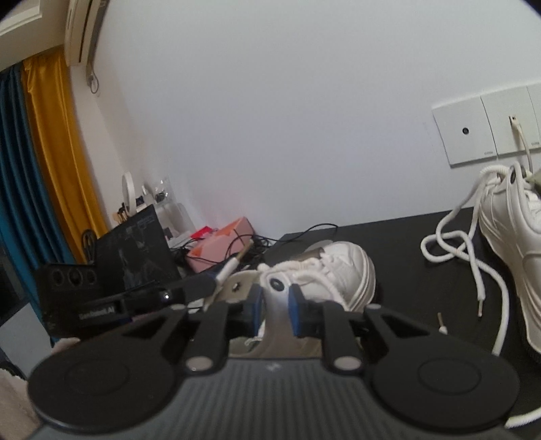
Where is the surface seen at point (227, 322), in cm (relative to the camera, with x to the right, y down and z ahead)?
(-1.5, 3.0, 8.0)

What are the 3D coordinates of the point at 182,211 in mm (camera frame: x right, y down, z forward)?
(-370, -84, 989)

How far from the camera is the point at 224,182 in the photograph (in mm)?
707

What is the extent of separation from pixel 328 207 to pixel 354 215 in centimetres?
5.9

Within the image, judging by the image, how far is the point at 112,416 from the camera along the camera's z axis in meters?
0.033

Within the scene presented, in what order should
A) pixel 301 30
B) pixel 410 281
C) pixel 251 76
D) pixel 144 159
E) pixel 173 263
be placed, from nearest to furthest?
pixel 410 281 < pixel 301 30 < pixel 251 76 < pixel 173 263 < pixel 144 159

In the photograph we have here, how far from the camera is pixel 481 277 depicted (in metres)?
0.186

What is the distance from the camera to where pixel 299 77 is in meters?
0.393

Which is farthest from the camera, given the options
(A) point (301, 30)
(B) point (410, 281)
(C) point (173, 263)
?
(C) point (173, 263)

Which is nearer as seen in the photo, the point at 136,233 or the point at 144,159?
the point at 136,233

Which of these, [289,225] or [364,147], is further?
[289,225]

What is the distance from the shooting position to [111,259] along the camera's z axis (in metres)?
0.614

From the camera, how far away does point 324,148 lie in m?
0.444

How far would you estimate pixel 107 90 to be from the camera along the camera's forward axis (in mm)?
1015

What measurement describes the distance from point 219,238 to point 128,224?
25.7 cm

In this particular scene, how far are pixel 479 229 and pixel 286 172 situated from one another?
39.7 centimetres

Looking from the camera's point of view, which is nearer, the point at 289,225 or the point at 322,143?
the point at 322,143

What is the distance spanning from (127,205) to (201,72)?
75.8cm

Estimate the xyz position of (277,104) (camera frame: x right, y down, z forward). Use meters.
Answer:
(0.011, -0.254, 0.456)

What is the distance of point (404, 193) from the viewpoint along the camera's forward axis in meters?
0.380

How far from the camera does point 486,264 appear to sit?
19.3 cm

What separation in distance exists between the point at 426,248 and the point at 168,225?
985 mm

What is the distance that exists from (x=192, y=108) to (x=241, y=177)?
0.257 meters
